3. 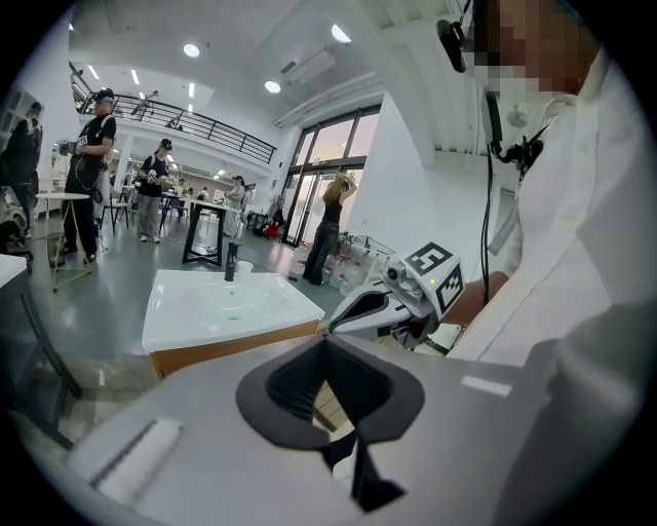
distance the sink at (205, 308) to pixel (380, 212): 2.75 metres
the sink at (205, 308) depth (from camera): 0.44 metres
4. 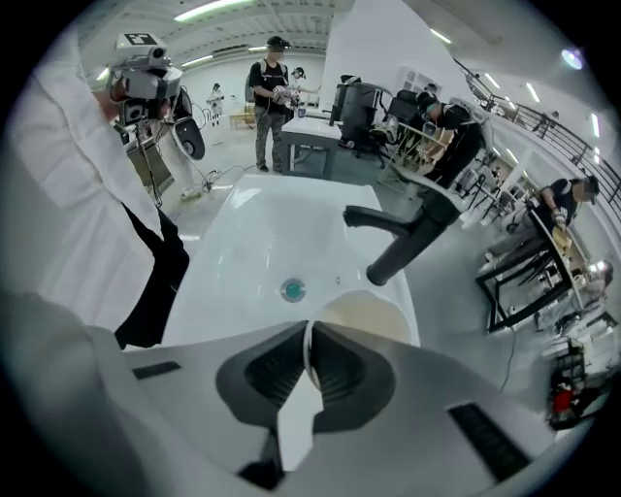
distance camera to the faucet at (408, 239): 0.18 metres
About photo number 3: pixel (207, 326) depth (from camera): 0.36 metres
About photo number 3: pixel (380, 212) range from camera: 2.60 metres
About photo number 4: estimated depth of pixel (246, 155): 2.16 metres
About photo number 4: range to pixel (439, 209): 0.14 metres
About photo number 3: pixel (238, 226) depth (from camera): 3.94 metres
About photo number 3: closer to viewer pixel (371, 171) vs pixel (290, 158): pixel (371, 171)
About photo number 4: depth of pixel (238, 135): 2.83 metres
